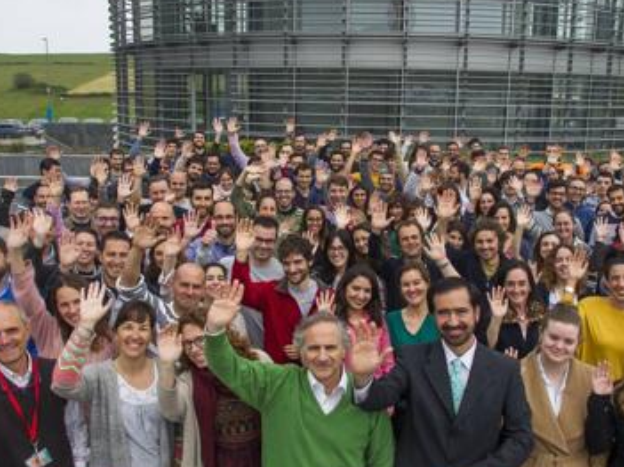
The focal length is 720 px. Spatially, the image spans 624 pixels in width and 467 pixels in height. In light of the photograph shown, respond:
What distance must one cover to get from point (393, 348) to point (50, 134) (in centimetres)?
4006

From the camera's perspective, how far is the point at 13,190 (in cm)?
774

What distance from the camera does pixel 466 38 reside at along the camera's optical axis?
18098 mm

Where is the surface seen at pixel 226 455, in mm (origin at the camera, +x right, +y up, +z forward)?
(-428, -1117, 3581)

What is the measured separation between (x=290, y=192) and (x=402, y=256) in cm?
202

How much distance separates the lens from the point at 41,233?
5612 millimetres

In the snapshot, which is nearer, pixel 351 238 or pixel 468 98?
pixel 351 238

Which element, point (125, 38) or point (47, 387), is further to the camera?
point (125, 38)

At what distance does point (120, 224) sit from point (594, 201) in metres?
5.52

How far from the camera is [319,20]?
18.6 meters

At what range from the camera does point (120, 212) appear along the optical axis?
281 inches

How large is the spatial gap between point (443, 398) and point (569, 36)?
1801 cm

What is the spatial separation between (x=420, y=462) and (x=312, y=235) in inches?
118

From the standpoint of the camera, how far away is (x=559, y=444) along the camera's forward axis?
346 centimetres

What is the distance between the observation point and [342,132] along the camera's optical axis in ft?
62.1

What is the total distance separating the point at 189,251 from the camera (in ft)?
20.6

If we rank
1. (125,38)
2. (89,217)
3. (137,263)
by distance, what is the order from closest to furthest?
1. (137,263)
2. (89,217)
3. (125,38)

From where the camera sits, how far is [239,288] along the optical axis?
3.36m

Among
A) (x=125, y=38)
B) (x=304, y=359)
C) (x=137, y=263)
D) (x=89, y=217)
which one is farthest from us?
(x=125, y=38)

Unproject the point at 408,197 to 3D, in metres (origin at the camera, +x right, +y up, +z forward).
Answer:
(1.01, 0.37, 7.56)

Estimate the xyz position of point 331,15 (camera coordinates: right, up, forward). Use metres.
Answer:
(0.50, 5.55, 18.46)

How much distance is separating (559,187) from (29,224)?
5405mm

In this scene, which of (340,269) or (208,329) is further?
(340,269)
